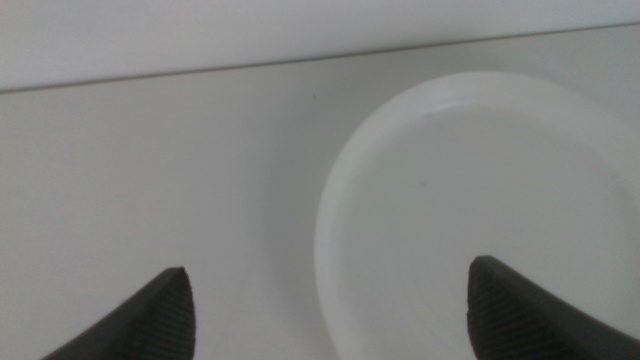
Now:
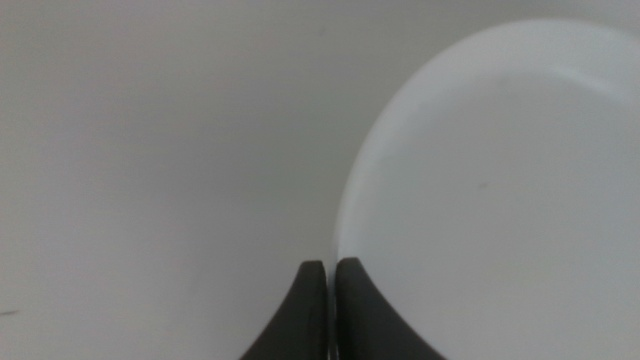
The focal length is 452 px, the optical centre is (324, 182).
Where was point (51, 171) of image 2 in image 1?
[153, 206]
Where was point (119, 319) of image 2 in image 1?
[207, 299]
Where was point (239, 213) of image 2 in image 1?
[279, 220]
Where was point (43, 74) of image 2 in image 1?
[140, 142]
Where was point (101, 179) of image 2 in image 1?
[185, 207]
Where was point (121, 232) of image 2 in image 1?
[202, 241]
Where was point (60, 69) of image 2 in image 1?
[150, 137]
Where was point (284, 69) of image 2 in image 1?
[300, 116]
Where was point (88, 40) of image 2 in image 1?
[166, 115]
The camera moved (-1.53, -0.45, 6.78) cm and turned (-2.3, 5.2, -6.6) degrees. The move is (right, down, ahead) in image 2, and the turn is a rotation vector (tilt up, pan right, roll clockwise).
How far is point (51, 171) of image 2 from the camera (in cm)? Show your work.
In image 1: (153, 206)
Lens distortion: small
Corrected for the turn = (153, 206) rotated by (2.3, -5.2, 6.6) degrees = (104, 165)
Parallax in x = 104 − 51 = 53 px
Pixels from centre = 104 − 324 = -220 px
Depth = (focal length × move right − pixels from centre × move ahead) / parallax = (452 × (-1.53) − (-220) × 6.78) / 53 = (-691.56 − (-1491.6)) / 53 = 800.04 / 53 = 15.1 cm
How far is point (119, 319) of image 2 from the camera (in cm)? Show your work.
In image 1: (207, 299)
Lens distortion: small
Corrected for the turn = (207, 299) rotated by (2.3, -5.2, 6.6) degrees = (151, 266)
Parallax in y = 266 − 319 = -53 px
Pixels from centre = 266 − 182 = 84 px
Depth = (focal length × move down − pixels from centre × move ahead) / parallax = (452 × (-0.45) − 84 × 6.78) / (-53) = (-203.4 − 569.52) / (-53) = -772.92 / (-53) = 14.6 cm
